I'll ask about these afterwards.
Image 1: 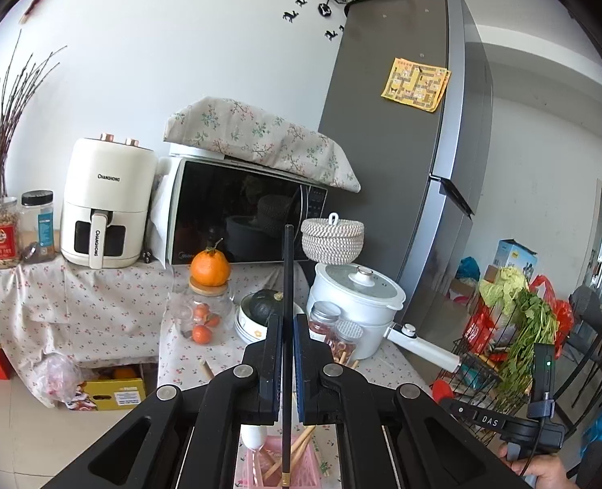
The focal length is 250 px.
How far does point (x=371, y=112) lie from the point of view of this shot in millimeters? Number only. 833
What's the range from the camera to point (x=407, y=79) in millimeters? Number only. 700
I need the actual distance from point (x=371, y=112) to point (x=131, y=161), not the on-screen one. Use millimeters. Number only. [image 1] 824
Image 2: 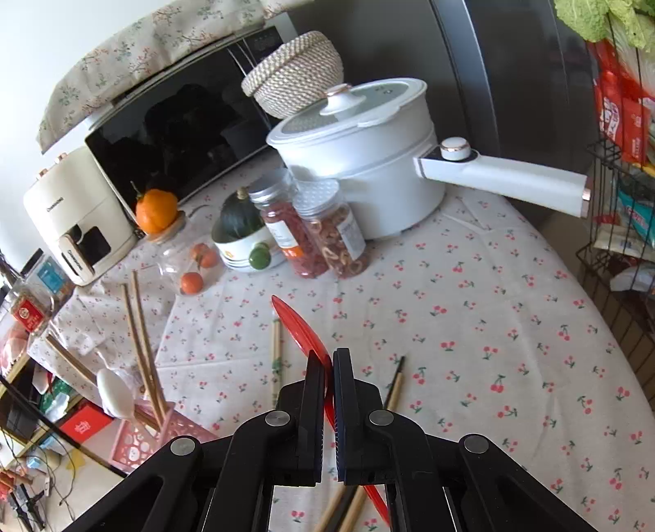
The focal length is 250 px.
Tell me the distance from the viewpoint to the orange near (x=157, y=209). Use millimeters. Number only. 430
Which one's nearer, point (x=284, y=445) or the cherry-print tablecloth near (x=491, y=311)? point (x=284, y=445)
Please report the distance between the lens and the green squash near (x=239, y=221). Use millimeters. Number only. 447
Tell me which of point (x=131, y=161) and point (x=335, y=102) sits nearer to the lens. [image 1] point (x=131, y=161)
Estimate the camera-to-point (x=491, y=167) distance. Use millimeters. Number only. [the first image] 2266
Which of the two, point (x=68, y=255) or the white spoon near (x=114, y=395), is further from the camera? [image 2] point (x=68, y=255)
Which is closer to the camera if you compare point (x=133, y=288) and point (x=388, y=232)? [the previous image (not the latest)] point (x=133, y=288)
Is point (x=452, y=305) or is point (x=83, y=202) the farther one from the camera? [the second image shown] point (x=83, y=202)
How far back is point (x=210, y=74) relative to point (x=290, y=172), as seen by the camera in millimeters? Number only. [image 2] 108
